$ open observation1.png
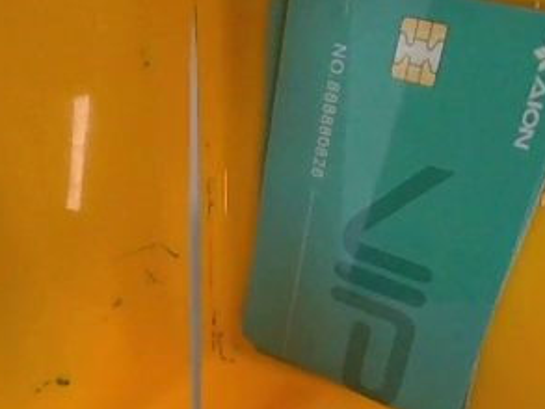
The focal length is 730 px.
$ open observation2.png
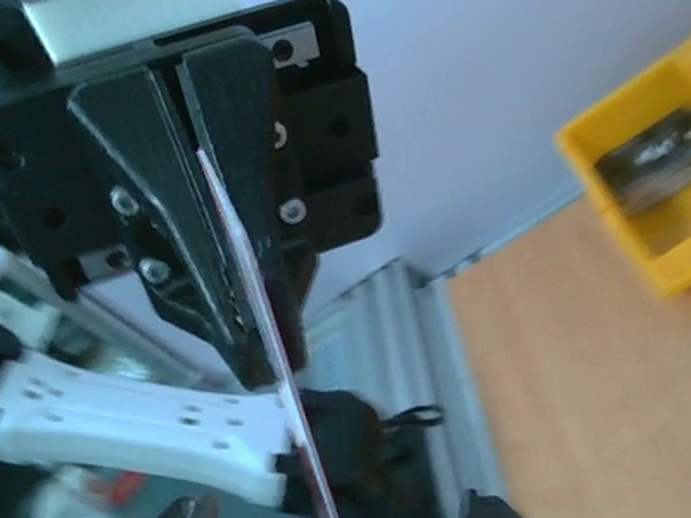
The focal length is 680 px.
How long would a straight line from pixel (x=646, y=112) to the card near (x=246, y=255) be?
Around 55 centimeters.

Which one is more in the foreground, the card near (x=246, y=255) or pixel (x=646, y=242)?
The card near (x=246, y=255), by the look of it.

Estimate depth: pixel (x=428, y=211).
I'd say 73 centimeters.

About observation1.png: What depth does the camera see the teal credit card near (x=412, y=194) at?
Roughly 15 centimeters.

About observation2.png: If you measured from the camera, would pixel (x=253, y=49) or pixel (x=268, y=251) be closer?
It's pixel (x=268, y=251).

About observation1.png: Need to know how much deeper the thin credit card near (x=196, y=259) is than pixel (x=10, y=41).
Around 5 centimeters deeper.

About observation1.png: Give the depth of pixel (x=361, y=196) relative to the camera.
The camera is 15 centimeters from pixel (x=361, y=196).

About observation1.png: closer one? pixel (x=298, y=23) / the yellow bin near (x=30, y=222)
It's the yellow bin near (x=30, y=222).

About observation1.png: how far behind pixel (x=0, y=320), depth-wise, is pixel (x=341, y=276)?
4 centimeters more distance.

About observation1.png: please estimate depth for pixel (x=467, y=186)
Estimated at 14 centimeters.

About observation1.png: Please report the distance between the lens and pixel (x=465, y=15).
Roughly 13 centimeters.

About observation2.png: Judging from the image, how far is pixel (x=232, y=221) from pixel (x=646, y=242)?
Just about 50 centimeters.

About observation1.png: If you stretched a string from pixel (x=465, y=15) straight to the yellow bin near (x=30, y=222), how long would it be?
Around 8 centimeters, point to point.

